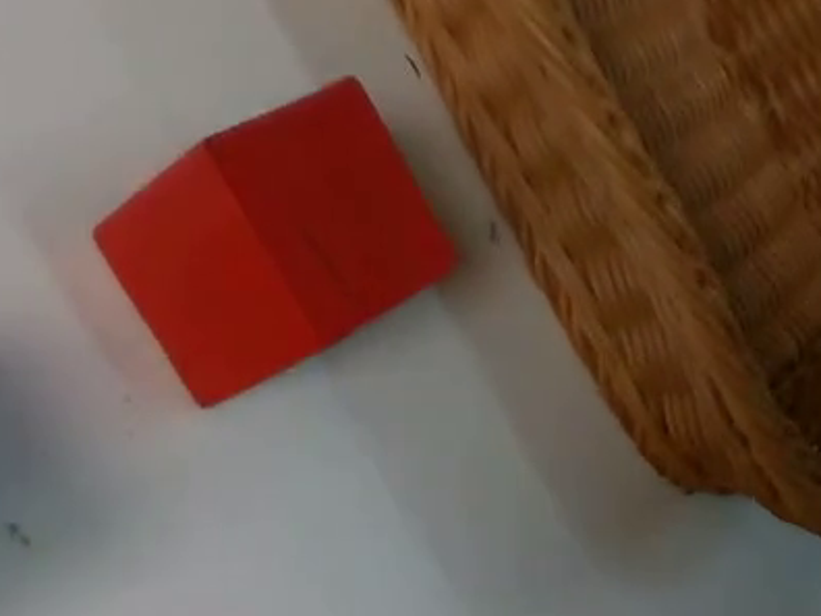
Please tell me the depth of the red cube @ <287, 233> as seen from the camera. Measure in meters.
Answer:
roughly 0.265 meters
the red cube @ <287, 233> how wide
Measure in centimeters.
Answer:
roughly 4.8 centimeters
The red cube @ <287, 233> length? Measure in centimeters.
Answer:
roughly 6.9 centimeters
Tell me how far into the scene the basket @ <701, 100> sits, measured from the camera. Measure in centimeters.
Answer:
roughly 46.4 centimeters
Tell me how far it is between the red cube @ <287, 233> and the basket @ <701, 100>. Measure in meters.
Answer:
roughly 0.244 meters
